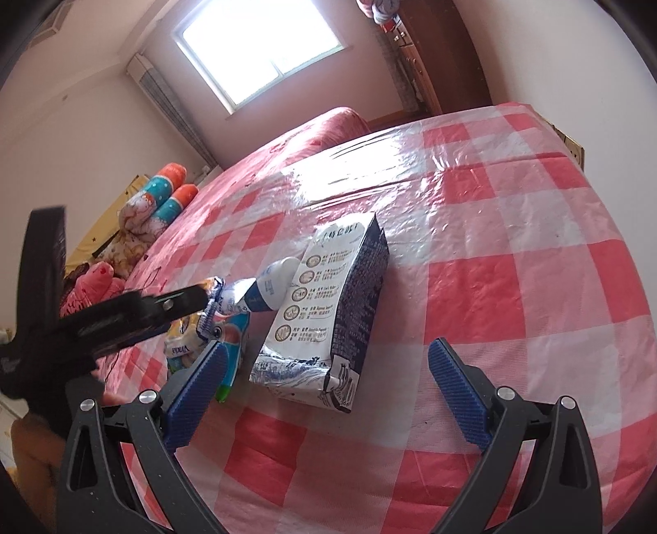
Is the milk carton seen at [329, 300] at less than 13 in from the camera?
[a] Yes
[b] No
a
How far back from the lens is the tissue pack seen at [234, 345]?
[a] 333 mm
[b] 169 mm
b
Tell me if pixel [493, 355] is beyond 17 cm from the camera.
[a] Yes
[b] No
b
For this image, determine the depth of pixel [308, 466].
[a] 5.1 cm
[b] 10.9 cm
b
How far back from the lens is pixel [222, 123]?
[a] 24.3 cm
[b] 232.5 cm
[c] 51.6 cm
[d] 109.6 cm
b
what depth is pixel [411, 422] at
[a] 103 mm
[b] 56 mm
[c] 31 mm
a
